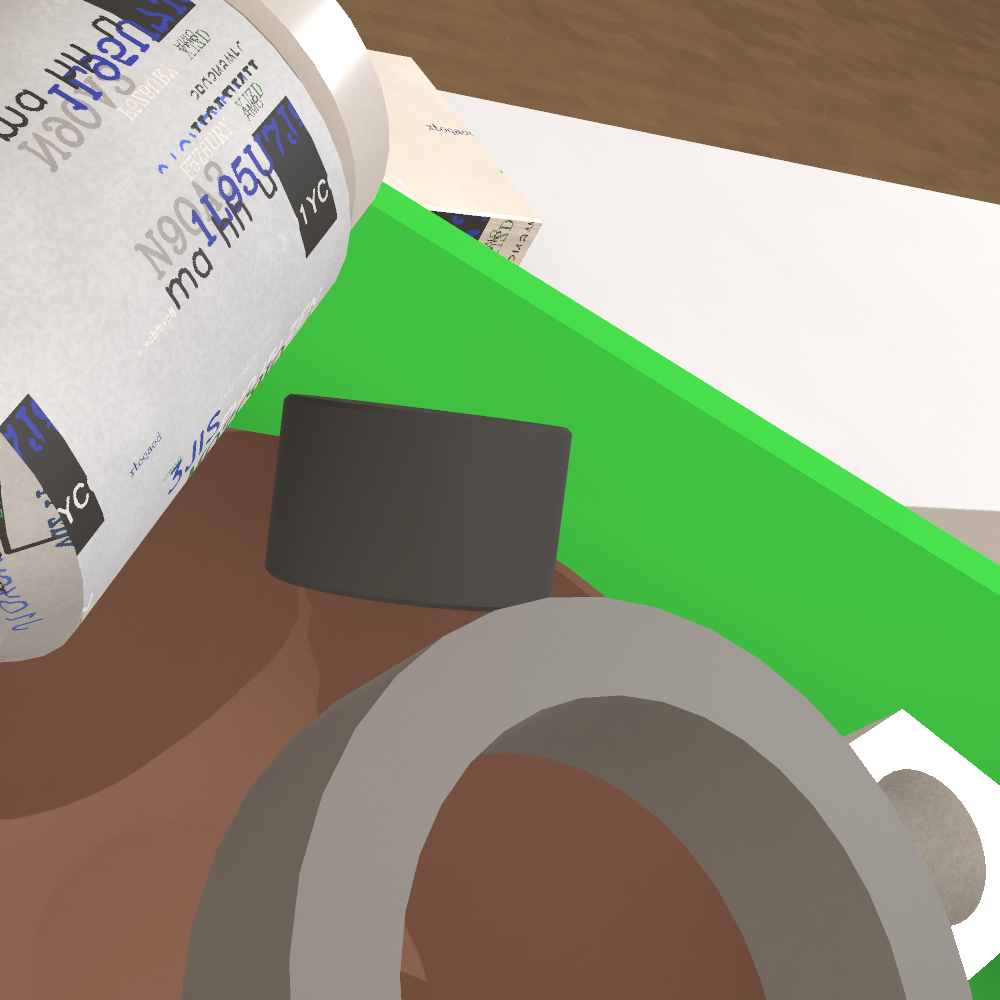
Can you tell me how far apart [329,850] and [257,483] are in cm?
13.9

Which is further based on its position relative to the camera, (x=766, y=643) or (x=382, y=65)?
(x=382, y=65)

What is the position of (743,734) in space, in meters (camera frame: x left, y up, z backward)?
(-0.031, -0.030, -0.219)

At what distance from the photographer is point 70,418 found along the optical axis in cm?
19.3

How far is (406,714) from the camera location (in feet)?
0.62

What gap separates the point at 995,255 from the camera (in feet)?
2.40

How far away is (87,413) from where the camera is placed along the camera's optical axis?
19.5 cm

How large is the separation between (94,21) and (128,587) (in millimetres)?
115

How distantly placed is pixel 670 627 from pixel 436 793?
4.6cm

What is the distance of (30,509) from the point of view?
19.1 cm

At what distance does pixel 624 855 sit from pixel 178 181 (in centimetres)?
15.3

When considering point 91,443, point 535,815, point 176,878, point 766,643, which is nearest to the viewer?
point 91,443

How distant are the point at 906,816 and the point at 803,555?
0.253 ft

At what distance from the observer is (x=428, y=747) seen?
0.19 meters

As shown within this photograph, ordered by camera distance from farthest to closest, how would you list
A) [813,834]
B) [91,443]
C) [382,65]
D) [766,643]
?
[382,65] > [766,643] > [813,834] > [91,443]

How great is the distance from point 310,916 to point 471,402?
7.55 inches

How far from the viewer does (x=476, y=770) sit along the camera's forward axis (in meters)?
0.32

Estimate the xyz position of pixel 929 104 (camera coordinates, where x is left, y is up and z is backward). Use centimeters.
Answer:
(-84.7, 78.0, -339.5)

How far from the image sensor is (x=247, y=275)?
218mm

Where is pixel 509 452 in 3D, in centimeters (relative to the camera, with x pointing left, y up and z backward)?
(-0.1, 0.7, -27.0)

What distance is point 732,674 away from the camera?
0.22 metres

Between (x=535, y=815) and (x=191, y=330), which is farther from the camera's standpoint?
(x=535, y=815)
